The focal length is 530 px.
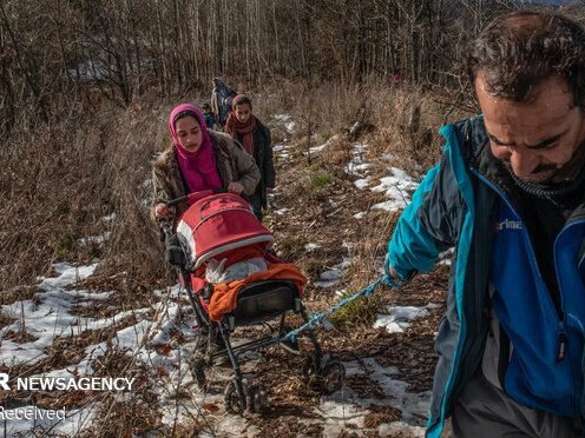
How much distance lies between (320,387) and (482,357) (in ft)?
6.42

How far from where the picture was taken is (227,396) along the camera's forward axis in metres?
3.28

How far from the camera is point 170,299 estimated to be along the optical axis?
4907 millimetres

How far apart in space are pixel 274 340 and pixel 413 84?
934 centimetres

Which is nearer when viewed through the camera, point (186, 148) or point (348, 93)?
point (186, 148)

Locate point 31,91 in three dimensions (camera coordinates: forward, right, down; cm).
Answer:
(952, -478, -234)

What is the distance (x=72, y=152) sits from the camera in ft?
26.3

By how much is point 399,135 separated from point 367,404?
617cm

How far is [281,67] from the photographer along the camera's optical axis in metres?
24.6

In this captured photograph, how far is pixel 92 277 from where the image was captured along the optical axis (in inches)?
225

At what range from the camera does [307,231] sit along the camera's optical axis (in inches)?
265

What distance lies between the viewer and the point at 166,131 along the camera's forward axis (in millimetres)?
11295

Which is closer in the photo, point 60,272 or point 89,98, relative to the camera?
point 60,272

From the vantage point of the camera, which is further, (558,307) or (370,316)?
(370,316)

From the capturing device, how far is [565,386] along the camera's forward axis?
1538 millimetres

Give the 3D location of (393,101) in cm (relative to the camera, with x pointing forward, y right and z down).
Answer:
(1019, 194, -226)

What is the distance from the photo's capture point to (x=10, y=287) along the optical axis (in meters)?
4.93

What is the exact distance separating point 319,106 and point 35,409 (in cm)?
1085

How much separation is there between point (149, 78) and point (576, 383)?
21.4 metres

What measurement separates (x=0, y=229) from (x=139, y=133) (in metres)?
4.72

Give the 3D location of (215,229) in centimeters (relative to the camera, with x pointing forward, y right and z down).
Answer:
(328, -48, 6)

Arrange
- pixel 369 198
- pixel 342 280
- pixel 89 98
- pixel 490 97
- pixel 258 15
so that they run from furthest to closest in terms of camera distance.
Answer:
pixel 258 15, pixel 89 98, pixel 369 198, pixel 342 280, pixel 490 97

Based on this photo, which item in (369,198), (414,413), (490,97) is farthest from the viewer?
(369,198)
